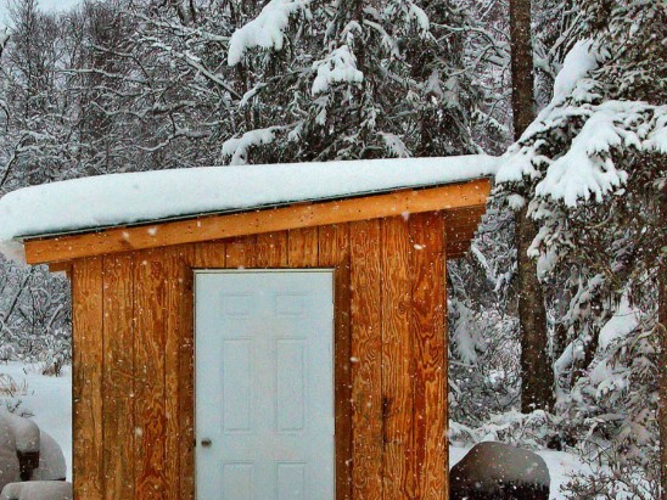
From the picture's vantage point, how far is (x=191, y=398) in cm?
528

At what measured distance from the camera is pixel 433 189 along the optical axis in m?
5.23

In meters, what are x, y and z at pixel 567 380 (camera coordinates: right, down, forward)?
(3.45, 1.93, 11.79)

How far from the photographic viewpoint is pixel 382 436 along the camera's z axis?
5.33m

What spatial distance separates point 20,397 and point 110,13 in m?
9.64

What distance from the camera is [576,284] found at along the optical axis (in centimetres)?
1065

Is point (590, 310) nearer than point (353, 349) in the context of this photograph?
No

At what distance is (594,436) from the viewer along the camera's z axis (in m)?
10.4

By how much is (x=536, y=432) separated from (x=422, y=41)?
18.7ft

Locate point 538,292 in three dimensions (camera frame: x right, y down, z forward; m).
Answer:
(2.96, 0.62, 11.52)

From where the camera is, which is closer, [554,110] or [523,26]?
[554,110]

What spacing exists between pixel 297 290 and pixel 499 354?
35.1 feet

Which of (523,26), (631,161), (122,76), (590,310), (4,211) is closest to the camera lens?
(4,211)

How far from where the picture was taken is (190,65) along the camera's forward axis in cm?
1304

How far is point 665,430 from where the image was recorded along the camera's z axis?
6.38m

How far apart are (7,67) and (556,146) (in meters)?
16.3

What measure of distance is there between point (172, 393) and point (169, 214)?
1.25 m

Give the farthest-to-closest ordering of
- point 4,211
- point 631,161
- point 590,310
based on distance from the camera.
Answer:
point 590,310 → point 631,161 → point 4,211

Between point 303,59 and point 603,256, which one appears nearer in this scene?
point 603,256

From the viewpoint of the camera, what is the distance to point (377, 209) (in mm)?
5263

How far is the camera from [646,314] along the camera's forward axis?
8.69m

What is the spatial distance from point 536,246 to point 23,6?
685 inches

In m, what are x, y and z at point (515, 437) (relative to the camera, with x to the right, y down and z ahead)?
(2.47, 2.57, 10.82)
